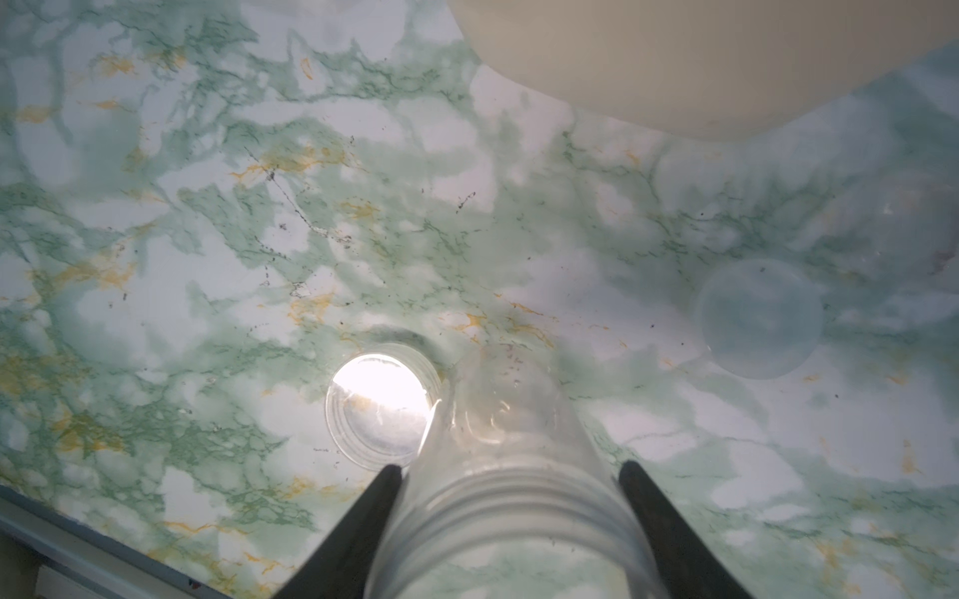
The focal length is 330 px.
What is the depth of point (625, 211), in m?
0.182
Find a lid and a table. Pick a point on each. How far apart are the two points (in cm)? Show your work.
Lid: pixel (760, 318), depth ≈ 17.4 cm
Table: pixel (156, 260), depth ≈ 21.4 cm
Offset in the image plane ≈ 35.7 cm
Depth offset = 21.4 - 17.4 = 4.0 cm
Distance = √(offset in the image plane² + depth offset²) = √(35.7² + 4.0²) = 35.9 cm
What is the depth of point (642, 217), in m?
0.182
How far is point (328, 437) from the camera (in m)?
0.208
